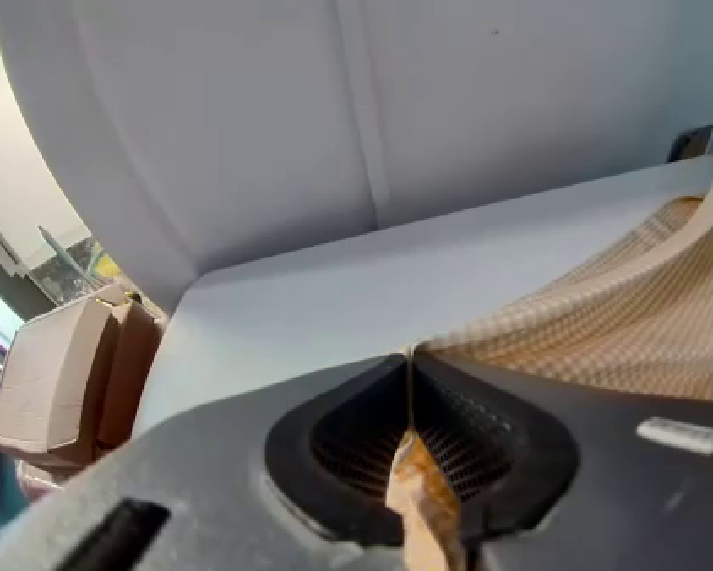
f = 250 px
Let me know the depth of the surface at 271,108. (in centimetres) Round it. I'd estimate 22 centimetres.
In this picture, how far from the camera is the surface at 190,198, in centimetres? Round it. 27 centimetres.
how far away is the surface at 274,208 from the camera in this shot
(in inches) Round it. 12 inches.
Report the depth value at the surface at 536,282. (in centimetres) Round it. I'd estimate 22 centimetres.
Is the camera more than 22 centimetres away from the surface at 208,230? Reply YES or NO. YES
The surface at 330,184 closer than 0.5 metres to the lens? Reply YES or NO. YES
